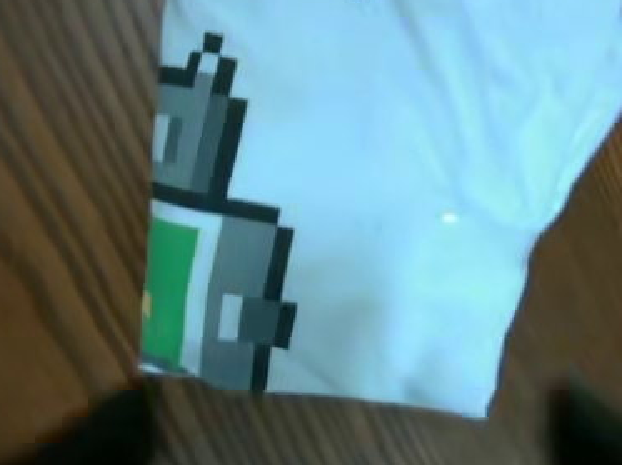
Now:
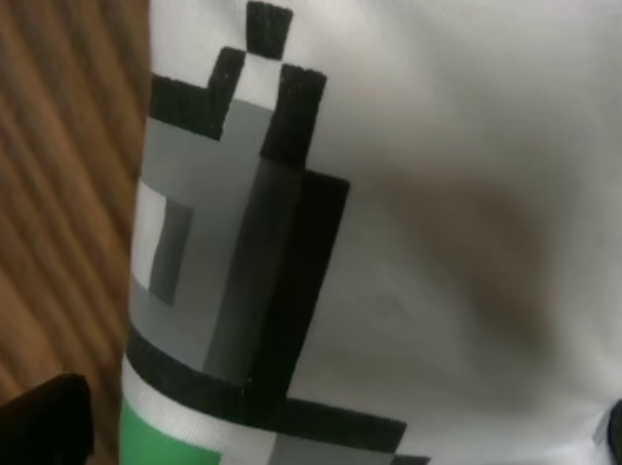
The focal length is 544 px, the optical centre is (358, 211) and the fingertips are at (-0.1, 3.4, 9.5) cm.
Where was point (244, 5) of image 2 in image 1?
[202, 34]
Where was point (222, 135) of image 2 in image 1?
[194, 86]
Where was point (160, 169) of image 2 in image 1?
[167, 103]
